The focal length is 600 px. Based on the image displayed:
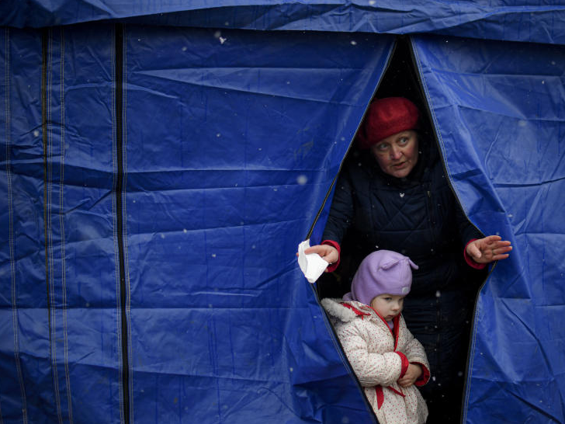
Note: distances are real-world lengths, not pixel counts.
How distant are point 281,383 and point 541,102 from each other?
1.40 m

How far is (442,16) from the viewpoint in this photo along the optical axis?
2026 mm

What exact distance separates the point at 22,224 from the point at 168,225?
51 centimetres

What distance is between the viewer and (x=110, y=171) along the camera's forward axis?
210 cm

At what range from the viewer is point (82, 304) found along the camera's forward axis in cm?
213

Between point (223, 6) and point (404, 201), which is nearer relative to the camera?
point (223, 6)

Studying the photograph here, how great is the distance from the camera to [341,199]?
2338 mm

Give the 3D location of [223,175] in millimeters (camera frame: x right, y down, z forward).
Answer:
(-213, -129, 2148)

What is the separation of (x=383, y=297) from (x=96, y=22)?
1.41 meters

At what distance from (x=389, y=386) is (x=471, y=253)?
1.86 feet

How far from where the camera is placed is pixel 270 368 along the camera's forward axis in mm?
2200

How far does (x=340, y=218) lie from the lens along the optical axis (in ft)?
7.61

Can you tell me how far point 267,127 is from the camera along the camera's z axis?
2.15 meters

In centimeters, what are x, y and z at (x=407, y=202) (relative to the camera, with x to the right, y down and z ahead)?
(49, -4, 237)

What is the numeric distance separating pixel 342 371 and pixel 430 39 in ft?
3.90

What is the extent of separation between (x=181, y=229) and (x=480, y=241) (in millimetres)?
1043

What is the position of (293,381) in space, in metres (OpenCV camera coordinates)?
(0.04, 0.62, 2.18)

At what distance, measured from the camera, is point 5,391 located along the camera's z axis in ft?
7.04

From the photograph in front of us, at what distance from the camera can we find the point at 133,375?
7.03ft
